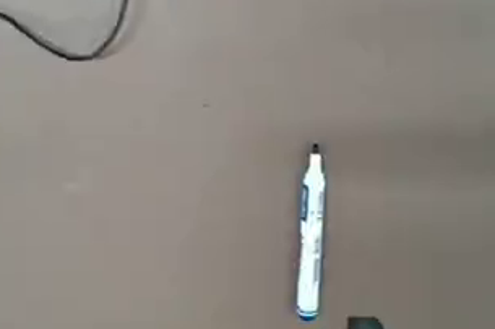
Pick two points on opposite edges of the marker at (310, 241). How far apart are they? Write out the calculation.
True size ≈ 13.6 cm
Edges: (308, 320), (314, 145)
Size in pixels = sqrt((314 - 308)^2 + (320 - 145)^2) = 175 px
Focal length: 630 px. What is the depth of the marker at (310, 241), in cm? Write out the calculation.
Depth = focal length * true size / size in pixels = 630 * 13.6 / 175 = 49.0 cm
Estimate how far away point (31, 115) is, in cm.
49.0
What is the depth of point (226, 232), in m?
0.486
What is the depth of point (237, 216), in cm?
48.3
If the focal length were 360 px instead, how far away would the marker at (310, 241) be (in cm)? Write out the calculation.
Depth = focal length * true size / size in pixels = 360 * 13.6 / 175 = 28.0 cm
